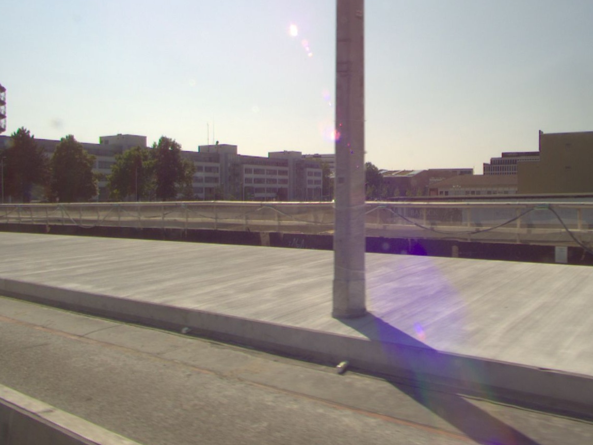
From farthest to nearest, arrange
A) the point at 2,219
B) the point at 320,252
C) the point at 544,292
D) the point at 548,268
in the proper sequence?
1. the point at 2,219
2. the point at 320,252
3. the point at 548,268
4. the point at 544,292

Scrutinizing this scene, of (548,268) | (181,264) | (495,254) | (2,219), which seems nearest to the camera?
(548,268)

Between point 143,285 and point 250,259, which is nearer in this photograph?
point 143,285

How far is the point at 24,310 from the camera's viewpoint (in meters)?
8.26

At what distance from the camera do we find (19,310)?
8254 millimetres

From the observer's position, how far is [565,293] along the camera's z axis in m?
6.31

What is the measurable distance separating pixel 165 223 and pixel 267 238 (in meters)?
4.53

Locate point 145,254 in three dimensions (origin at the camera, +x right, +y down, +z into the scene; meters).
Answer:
(-3.40, 0.70, 12.30)

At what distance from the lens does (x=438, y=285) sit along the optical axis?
7.23m

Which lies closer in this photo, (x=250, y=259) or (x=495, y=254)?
(x=495, y=254)

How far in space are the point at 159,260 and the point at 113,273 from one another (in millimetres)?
1628

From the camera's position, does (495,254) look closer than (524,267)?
No

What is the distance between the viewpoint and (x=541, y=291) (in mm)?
6474

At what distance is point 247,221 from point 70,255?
433 centimetres

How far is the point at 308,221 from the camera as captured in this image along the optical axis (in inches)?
513

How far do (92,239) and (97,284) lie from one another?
852cm

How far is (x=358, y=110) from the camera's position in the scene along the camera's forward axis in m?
5.51

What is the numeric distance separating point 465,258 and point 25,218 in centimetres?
1971

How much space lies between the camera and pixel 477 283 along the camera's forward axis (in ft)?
23.6

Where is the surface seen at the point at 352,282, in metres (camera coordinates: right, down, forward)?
(0.63, 0.64, 5.61)

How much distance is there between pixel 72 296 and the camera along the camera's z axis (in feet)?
27.5

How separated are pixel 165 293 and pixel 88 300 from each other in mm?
1280

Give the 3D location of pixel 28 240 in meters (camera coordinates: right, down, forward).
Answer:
(-8.16, 0.51, 17.05)
